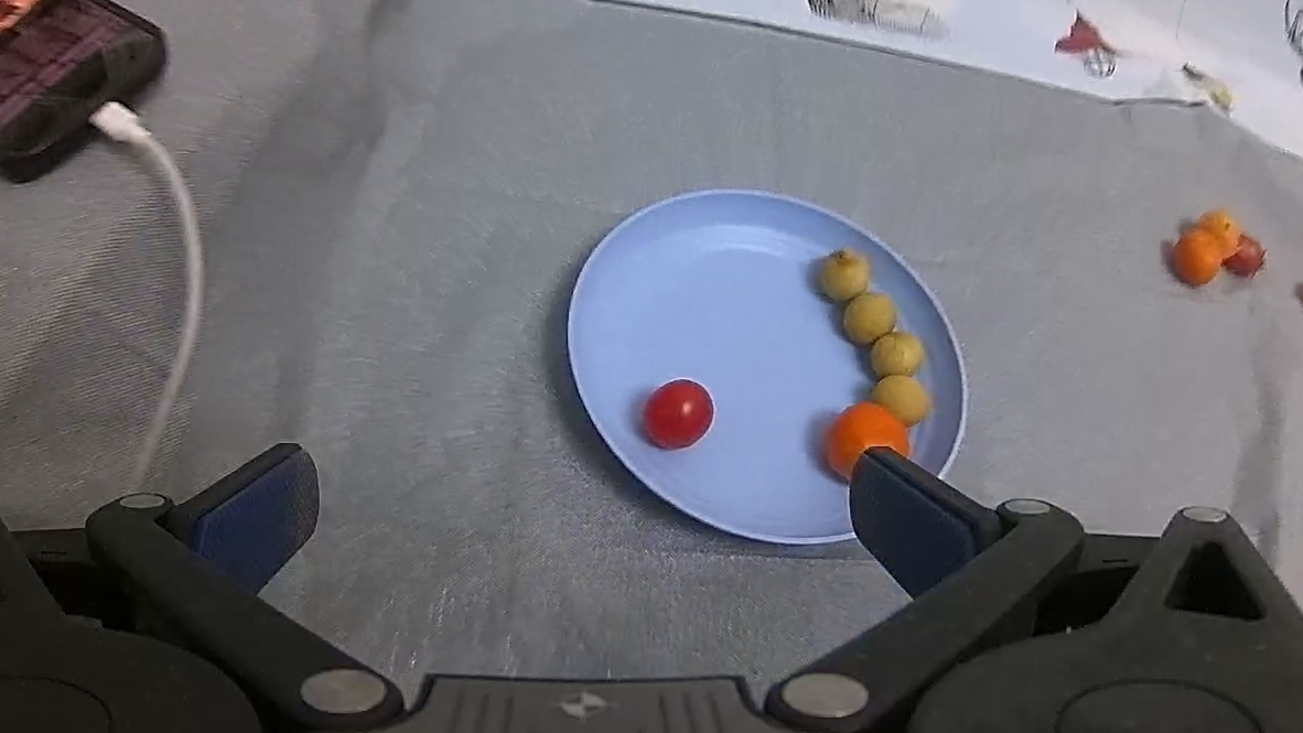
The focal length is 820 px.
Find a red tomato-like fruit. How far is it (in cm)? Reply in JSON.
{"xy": [677, 416], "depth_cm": 33.7}
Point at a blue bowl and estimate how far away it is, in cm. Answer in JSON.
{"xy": [701, 287], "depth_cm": 40.7}
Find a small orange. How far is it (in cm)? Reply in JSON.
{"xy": [867, 426], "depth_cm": 33.9}
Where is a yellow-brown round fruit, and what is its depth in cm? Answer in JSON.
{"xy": [867, 316], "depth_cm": 38.8}
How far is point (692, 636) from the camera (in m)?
0.30
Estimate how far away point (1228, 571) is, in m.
0.07
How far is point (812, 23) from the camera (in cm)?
58.7
